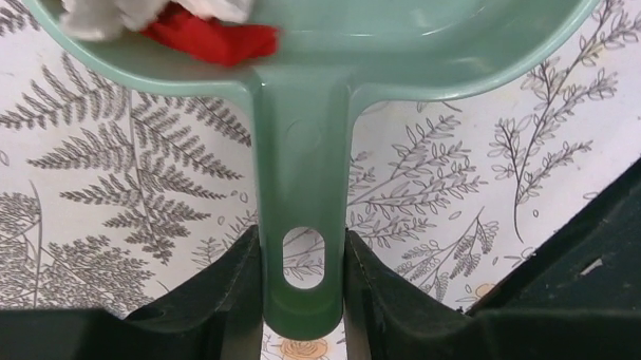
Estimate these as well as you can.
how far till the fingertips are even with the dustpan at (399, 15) about 3.6 centimeters
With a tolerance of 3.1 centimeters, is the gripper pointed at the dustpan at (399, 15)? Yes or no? no
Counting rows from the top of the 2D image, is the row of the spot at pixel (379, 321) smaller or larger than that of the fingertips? larger
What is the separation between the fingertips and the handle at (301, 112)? about 5.6 centimeters
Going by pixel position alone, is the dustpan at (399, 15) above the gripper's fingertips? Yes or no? yes
